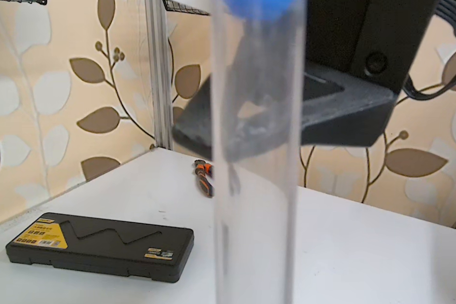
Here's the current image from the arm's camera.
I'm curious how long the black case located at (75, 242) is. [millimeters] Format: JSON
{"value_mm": 248}

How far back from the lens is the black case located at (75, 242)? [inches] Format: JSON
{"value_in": 18.2}

